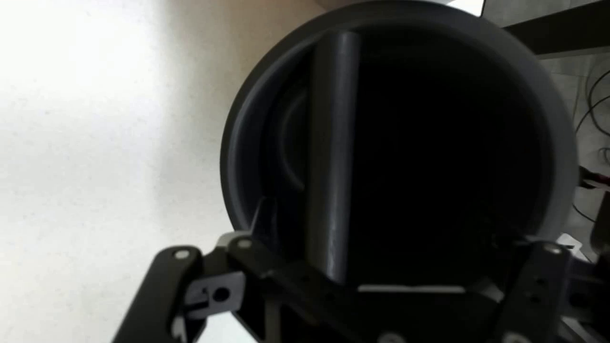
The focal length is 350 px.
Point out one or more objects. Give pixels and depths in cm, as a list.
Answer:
- dark bar [334,143]: 14.7 cm

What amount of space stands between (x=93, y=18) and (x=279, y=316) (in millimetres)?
313

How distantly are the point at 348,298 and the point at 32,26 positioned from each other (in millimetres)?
356

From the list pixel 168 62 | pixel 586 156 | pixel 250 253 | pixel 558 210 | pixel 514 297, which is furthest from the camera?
pixel 586 156

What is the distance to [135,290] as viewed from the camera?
1.179 feet

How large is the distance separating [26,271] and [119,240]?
101mm

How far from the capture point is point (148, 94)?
0.31m

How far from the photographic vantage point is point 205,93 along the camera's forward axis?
1.029 ft

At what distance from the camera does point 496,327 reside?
74 mm

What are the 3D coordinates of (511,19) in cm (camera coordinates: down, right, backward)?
(-50.6, 67.2, -115.4)

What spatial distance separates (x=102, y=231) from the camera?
343 millimetres

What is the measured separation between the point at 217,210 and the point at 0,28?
0.780ft

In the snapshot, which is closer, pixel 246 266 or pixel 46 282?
pixel 246 266

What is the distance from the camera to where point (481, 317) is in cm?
8.6

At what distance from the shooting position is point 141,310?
8.4 cm

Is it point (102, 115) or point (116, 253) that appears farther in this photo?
point (116, 253)

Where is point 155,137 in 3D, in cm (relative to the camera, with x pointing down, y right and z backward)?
(-3.2, -14.0, -32.2)

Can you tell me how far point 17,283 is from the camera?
0.35m
